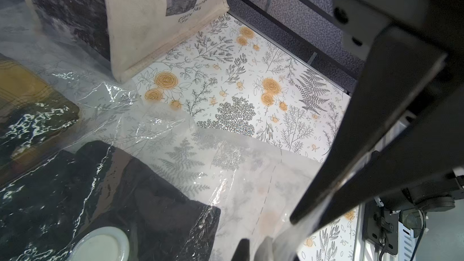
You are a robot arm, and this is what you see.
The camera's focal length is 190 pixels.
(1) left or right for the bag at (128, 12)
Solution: Left.
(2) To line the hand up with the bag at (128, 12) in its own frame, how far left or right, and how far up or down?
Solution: 0.19m left, then 0.11m up.
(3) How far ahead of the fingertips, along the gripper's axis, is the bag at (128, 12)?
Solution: 0.26m.
